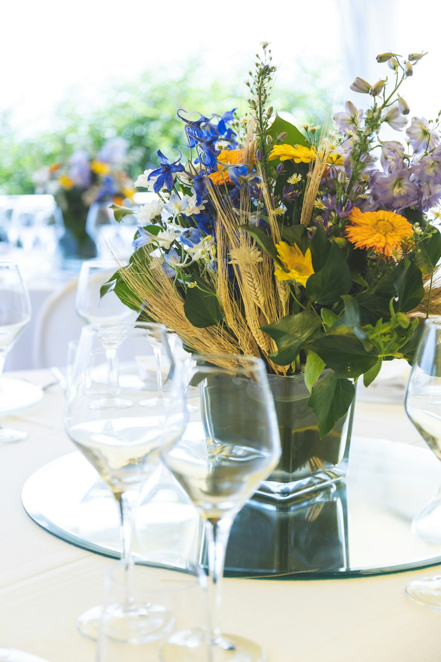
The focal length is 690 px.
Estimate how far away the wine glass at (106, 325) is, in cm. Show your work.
Edge pixels: (99, 261), (120, 408)
Physical span ≈ 24.8 cm
Span in pixels = √((120 − 99)² + (408 − 261)²) = 148 px
Depth = focal length × physical span / span in pixels = 690 × 24.8 / 148 = 115.6 cm
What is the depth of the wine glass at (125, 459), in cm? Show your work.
Edge pixels: (119, 328), (119, 640)
Physical span ≈ 23.7 cm
Span in pixels = 640 − 328 = 312 px
Depth = focal length × physical span / span in pixels = 690 × 23.7 / 312 = 52.4 cm
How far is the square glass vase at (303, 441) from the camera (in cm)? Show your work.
Edge pixels: (300, 374), (300, 501)
Physical span ≈ 13.6 cm
Span in pixels = 501 − 374 = 127 px
Depth = focal length × physical span / span in pixels = 690 × 13.6 / 127 = 73.9 cm
